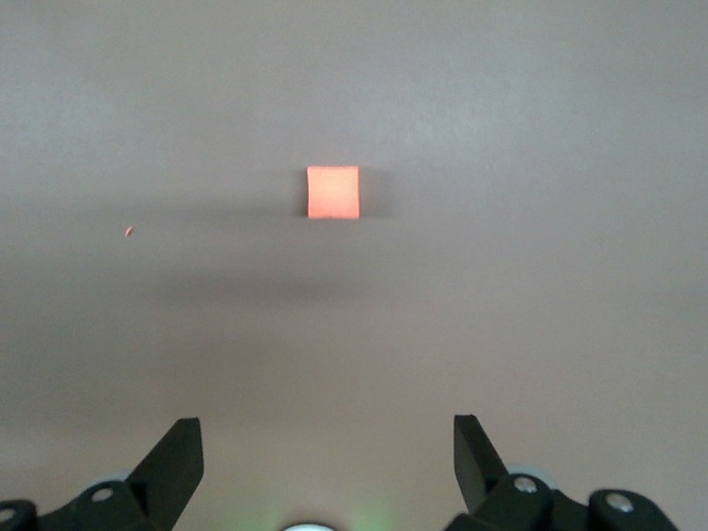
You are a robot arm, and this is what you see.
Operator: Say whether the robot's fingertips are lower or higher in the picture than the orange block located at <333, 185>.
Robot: lower
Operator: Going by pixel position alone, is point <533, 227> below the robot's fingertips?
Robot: no
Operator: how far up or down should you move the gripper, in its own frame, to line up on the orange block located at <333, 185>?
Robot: up 11.7cm
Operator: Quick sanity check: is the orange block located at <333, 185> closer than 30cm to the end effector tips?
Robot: no
